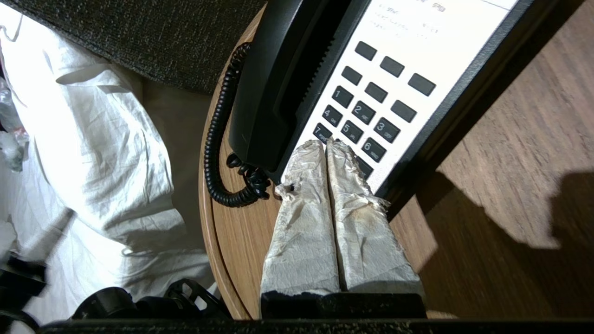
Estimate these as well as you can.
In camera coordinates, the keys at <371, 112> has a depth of 18.7 centimeters.
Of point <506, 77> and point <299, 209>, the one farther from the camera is point <506, 77>.
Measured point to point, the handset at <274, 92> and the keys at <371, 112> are 7.0 centimeters apart.
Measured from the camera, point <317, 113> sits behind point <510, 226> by 4.1 centimeters.
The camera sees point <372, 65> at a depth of 18.6 centimeters.
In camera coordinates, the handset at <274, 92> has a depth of 21.2 centimeters.
